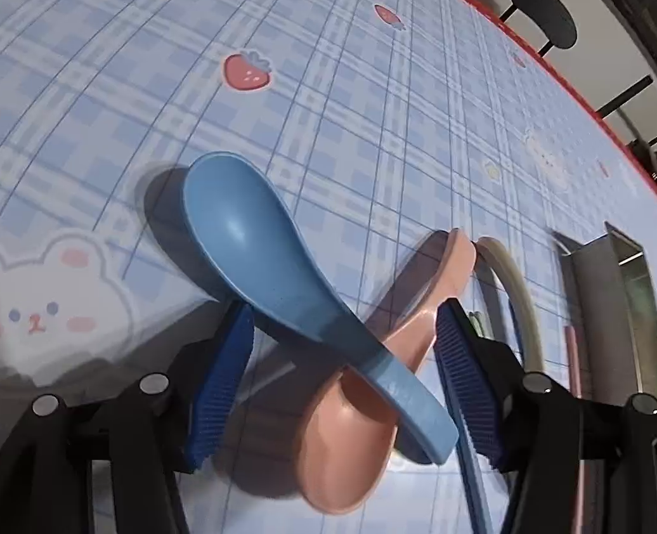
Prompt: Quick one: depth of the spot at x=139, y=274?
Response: 119 millimetres

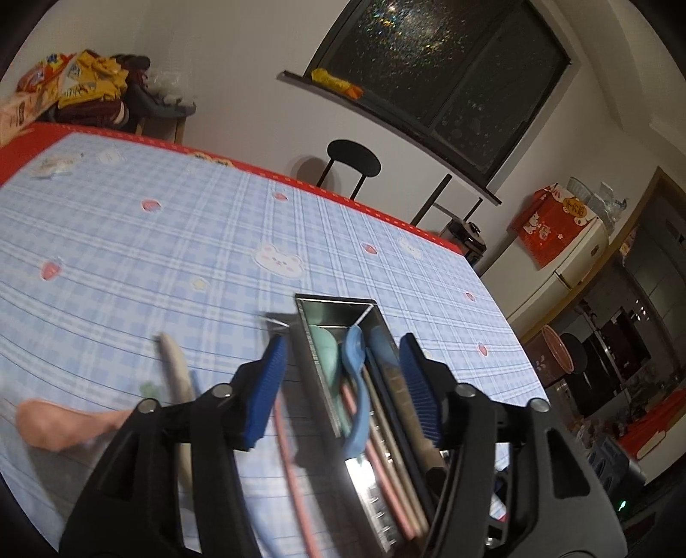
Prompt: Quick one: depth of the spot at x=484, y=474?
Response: 40 millimetres

